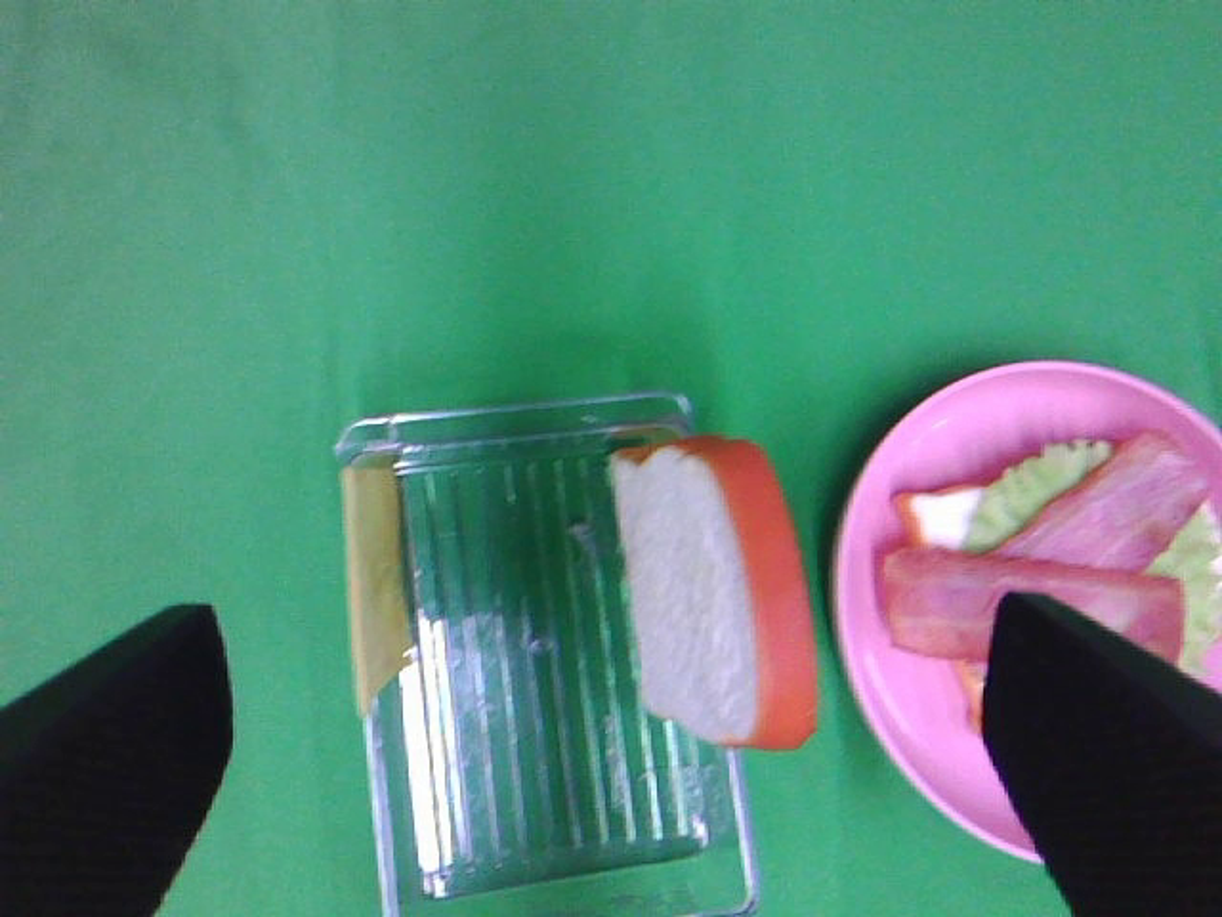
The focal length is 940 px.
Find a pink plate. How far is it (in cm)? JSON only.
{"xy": [990, 419], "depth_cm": 42.1}
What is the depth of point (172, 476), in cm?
38.4
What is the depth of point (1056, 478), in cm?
40.0
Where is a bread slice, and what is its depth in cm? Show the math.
Position in the image: (718, 600)
Endpoints: (695, 439), (739, 743)
Apparent span = √((739 - 695)² + (743 - 439)²) = 307 px
Actual span ≈ 9.4 cm
Depth = focal length · actual span / apparent span = 940 · 9.4 / 307 = 28.8 cm
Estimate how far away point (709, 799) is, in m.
0.396
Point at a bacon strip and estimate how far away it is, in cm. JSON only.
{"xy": [944, 593], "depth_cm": 38.8}
